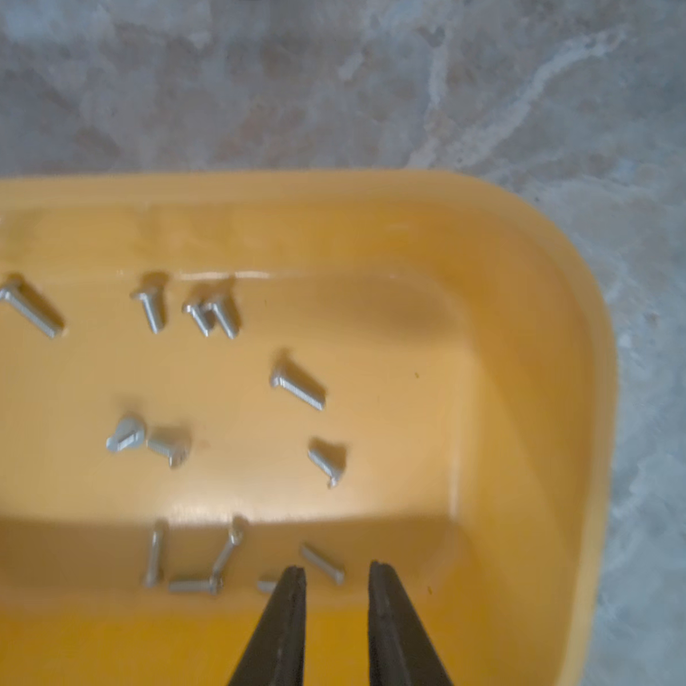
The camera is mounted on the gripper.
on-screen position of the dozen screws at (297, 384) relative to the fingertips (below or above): above
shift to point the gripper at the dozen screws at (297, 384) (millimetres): 18 to the left, then 10 up
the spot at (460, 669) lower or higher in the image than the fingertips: lower
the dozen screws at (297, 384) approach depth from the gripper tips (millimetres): 75
